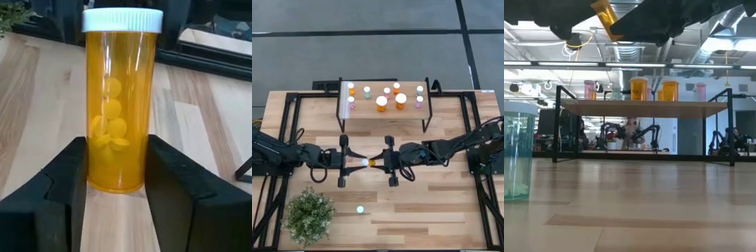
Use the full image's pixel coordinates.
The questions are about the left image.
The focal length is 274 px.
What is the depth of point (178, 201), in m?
0.071
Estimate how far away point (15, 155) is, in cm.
32.2
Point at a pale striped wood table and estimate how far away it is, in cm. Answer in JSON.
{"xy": [8, 129], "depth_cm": 34.8}
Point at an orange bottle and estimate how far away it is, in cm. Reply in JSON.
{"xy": [121, 100], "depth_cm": 8.9}
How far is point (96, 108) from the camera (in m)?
0.092
